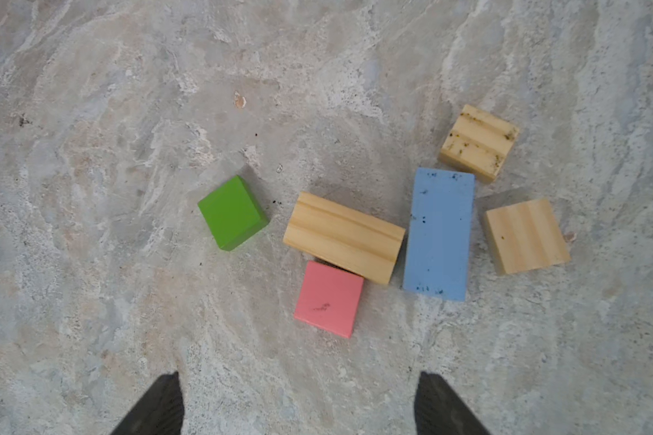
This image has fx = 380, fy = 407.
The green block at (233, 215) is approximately 3.0 cm in width.
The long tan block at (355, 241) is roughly 2.9 cm across.
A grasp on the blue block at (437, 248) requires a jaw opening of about 3.0 cm.
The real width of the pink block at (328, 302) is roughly 3.1 cm.
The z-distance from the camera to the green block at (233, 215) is 22.1 cm.
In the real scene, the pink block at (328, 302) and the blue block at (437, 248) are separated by 6.1 cm, point to point.
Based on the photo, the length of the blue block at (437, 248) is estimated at 6.0 cm.
